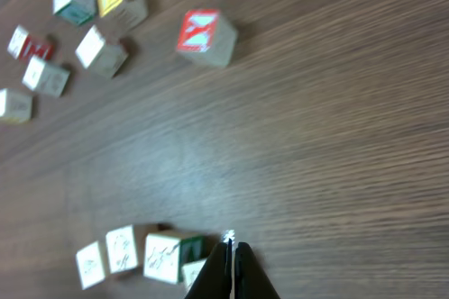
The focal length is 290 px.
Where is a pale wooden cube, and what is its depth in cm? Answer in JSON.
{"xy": [12, 104], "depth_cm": 34.2}
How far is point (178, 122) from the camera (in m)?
0.249
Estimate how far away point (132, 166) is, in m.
0.267
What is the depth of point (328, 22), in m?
0.200
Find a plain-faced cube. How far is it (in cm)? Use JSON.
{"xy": [102, 55], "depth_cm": 27.1}
